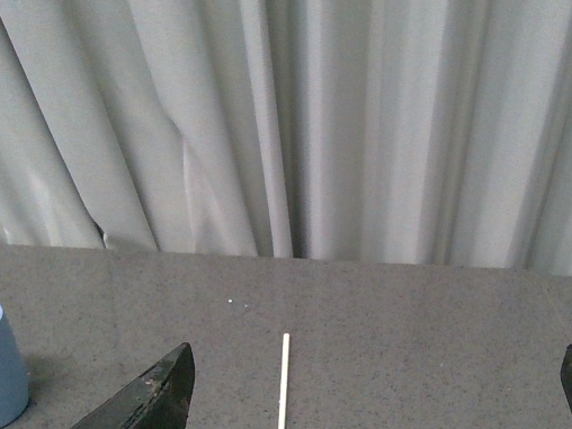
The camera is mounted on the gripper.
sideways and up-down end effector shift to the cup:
left by 0.30 metres; down by 0.23 metres
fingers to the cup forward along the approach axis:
0.20 metres
